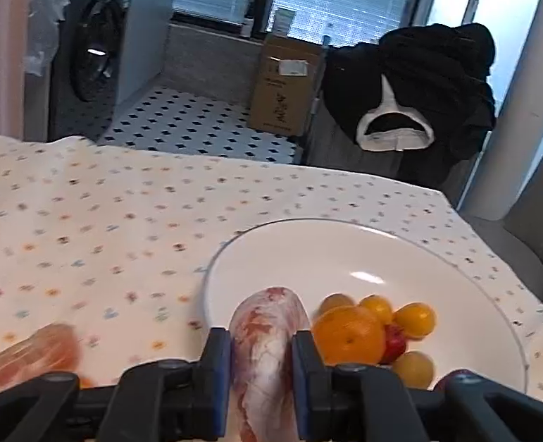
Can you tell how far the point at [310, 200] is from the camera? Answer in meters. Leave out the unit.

0.493

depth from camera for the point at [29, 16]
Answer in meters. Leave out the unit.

1.242

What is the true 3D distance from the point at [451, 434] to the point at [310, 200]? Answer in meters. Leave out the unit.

0.410

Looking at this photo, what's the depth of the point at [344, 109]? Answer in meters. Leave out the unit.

1.189

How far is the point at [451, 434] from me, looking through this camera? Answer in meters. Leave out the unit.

0.087

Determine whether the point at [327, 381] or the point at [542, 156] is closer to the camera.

point at [327, 381]

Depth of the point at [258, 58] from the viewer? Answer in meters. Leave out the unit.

2.612

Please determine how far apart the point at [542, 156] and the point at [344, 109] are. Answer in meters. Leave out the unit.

0.538

